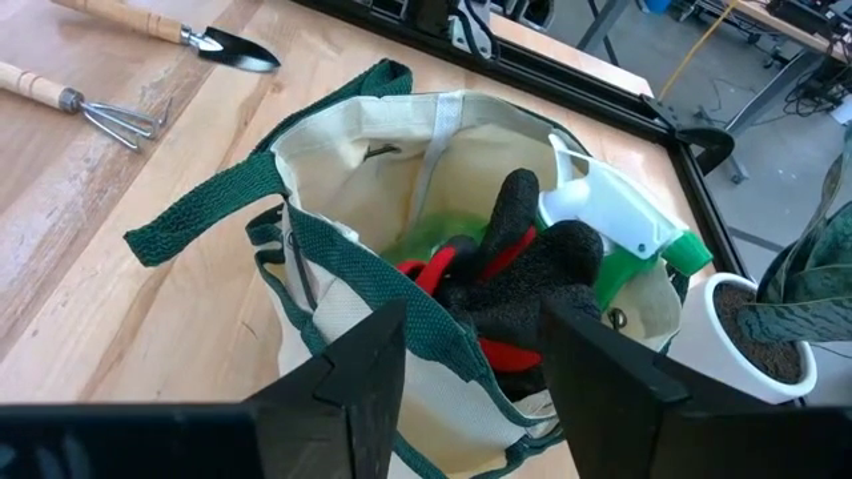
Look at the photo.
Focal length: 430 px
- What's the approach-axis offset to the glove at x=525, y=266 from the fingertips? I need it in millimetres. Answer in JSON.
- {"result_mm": 60}
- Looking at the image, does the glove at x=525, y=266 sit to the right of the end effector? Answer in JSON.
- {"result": true}
